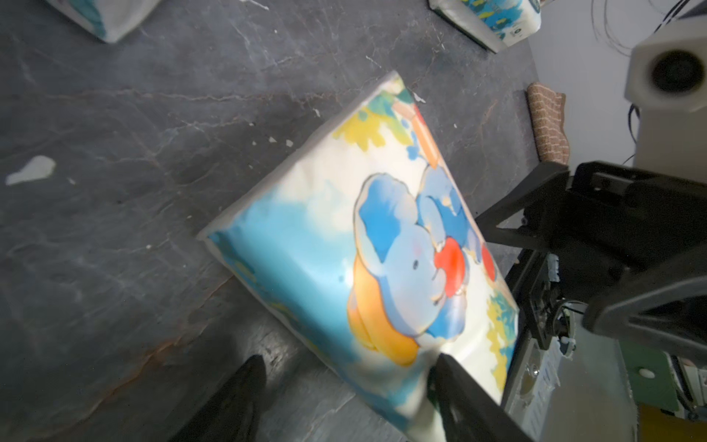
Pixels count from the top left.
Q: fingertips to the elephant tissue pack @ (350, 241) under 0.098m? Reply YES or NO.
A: YES
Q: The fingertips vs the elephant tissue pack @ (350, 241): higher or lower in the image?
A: lower
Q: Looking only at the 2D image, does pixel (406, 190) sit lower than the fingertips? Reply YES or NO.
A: NO
